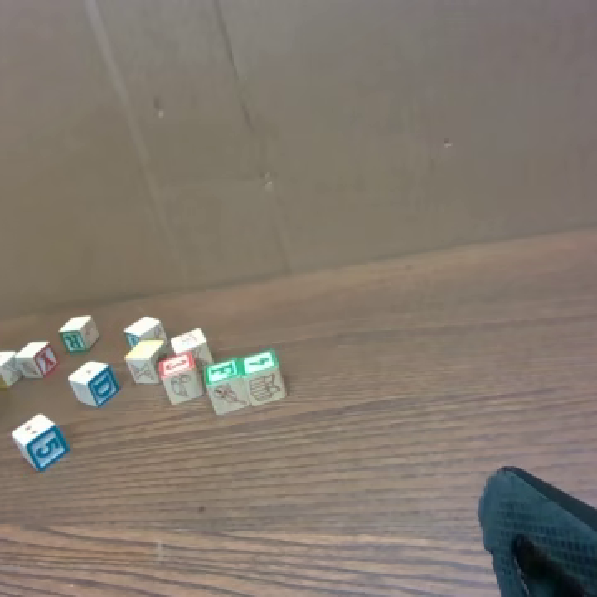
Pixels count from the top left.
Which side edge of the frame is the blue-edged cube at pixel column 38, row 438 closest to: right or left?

left

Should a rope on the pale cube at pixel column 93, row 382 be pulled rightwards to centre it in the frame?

yes

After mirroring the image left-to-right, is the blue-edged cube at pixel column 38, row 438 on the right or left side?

right

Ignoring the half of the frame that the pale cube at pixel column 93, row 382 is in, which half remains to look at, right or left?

right

